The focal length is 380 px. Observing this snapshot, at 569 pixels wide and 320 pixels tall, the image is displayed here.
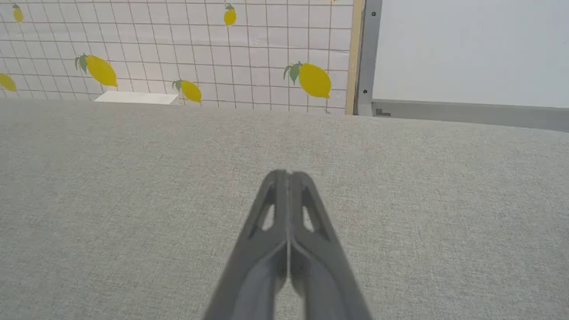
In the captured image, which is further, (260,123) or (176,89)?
(176,89)

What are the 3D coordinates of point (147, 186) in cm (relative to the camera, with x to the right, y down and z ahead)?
(-11.9, 2.4, 33.2)

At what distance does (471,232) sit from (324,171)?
0.416 feet

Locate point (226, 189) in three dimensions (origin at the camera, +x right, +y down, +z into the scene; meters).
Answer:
(-0.049, 0.025, 0.327)

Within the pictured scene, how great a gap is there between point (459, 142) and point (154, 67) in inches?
33.02

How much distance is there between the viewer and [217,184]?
0.333 metres

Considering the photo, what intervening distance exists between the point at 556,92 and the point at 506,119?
14.1 centimetres

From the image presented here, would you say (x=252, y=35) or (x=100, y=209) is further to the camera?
(x=252, y=35)

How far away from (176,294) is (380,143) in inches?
9.82

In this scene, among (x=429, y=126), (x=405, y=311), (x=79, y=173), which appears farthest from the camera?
(x=429, y=126)

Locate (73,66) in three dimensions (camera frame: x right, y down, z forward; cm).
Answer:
(-59.6, -26.4, 105.3)

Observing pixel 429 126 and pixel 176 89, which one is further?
pixel 176 89

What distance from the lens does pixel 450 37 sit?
3.296 ft

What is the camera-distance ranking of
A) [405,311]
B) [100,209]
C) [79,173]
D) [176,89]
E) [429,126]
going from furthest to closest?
[176,89] > [429,126] > [79,173] > [100,209] > [405,311]

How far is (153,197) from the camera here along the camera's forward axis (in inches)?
12.56

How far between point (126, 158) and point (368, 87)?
0.814 m

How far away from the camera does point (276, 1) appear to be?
0.862 metres

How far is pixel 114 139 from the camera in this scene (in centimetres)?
40.3

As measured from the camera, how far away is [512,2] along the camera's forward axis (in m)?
0.935

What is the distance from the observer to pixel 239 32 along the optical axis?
0.916 m

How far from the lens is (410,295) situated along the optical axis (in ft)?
0.802

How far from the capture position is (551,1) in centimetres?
91.8

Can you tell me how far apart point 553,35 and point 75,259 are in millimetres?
1152
